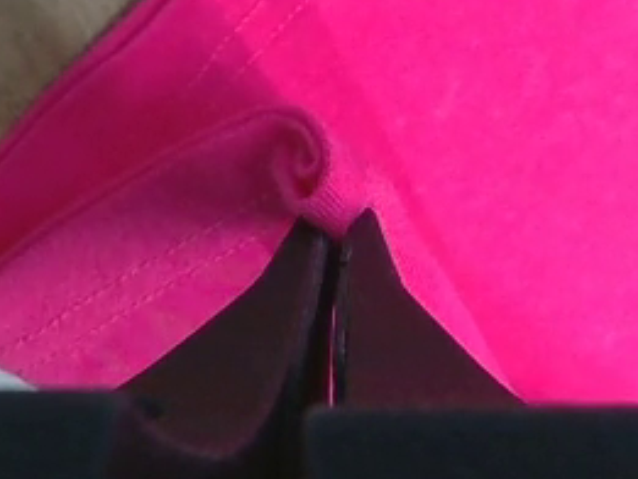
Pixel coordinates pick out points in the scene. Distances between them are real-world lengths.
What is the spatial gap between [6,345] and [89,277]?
1.8cm

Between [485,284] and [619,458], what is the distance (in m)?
0.206

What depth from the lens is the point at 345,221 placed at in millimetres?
141

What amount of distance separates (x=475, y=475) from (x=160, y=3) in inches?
5.49

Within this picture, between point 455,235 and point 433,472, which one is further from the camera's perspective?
point 455,235

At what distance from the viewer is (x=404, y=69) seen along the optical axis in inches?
7.63

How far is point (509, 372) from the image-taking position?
25.7 centimetres

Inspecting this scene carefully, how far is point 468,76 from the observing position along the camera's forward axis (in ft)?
0.666

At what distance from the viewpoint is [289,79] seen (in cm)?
18.0

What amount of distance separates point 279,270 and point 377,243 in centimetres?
1.6

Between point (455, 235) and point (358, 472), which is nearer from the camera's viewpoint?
point (358, 472)

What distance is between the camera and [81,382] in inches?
7.23

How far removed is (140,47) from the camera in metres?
0.161

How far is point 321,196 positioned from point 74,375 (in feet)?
0.203

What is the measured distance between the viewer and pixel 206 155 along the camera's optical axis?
0.166 meters

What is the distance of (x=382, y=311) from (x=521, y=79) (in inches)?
4.88

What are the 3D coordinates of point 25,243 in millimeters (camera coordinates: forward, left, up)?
(162, 48, 0)

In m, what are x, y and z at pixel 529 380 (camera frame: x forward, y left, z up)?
(0.263, -0.057, -0.038)

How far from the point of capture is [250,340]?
9.5 cm

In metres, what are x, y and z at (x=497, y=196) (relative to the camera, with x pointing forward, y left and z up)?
(0.225, -0.042, 0.010)
